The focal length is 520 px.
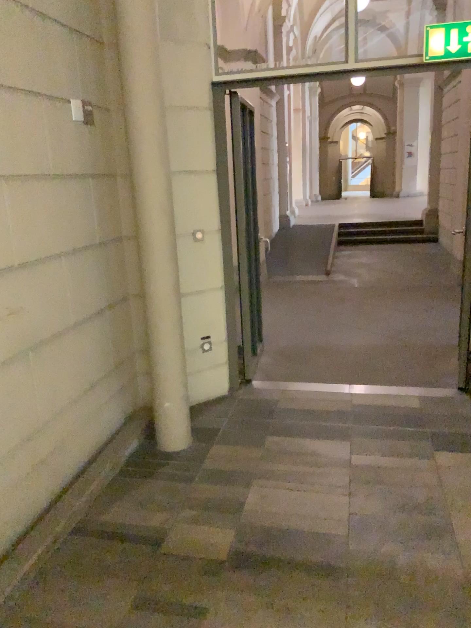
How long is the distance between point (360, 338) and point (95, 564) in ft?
10.8

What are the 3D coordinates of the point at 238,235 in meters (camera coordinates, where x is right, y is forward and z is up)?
(0.03, 3.85, 0.53)

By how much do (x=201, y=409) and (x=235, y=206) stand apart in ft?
4.85

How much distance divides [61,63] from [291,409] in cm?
251

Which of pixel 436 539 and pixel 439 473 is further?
pixel 439 473

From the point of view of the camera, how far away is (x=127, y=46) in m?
2.62

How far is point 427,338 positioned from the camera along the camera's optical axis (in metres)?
4.78

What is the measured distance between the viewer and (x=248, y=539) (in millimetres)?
2326

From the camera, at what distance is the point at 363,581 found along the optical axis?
6.77ft

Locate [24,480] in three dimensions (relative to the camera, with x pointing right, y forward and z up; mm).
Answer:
(-985, 2461, -815)

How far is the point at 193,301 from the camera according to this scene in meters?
3.54

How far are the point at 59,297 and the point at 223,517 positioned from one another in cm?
137

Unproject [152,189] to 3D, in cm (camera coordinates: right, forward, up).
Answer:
(-44, 279, 63)

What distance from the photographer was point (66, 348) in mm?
2799

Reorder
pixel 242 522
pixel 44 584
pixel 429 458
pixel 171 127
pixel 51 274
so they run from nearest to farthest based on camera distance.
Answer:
pixel 44 584
pixel 242 522
pixel 51 274
pixel 429 458
pixel 171 127

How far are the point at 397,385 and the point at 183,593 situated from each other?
2377mm

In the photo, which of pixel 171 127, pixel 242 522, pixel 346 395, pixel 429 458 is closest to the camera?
pixel 242 522

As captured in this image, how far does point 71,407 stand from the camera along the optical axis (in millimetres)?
2861

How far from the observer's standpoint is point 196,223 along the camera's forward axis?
137 inches

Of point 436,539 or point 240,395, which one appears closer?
point 436,539

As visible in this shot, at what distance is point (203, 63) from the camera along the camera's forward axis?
3381mm

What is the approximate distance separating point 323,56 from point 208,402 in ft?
7.99

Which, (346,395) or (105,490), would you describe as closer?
(105,490)
